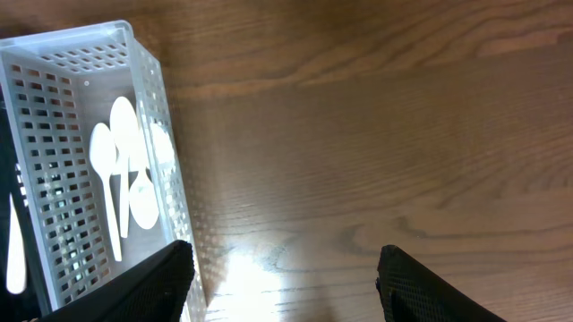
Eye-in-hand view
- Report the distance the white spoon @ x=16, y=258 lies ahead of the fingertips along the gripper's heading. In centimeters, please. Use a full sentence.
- Looking down the gripper's axis, the fingertips are behind the white spoon @ x=16, y=258 by 18.5 cm.
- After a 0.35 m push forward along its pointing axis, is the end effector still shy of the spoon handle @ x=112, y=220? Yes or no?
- No.
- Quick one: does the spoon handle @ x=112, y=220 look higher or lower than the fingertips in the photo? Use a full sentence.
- The spoon handle @ x=112, y=220 is higher in the photo.
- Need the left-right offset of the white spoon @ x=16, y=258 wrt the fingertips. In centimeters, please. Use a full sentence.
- The side-to-side move that centers the gripper on the white spoon @ x=16, y=258 is 31.5 cm left.
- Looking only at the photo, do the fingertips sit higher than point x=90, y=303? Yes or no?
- Yes.
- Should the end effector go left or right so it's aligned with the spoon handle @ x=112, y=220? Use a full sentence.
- In the photo, the spoon handle @ x=112, y=220 is found to the left of the gripper.
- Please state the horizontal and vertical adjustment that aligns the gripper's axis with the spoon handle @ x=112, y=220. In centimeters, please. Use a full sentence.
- The alignment correction needed for the spoon handle @ x=112, y=220 in the tool frame is 20.9 cm left and 14.1 cm down.
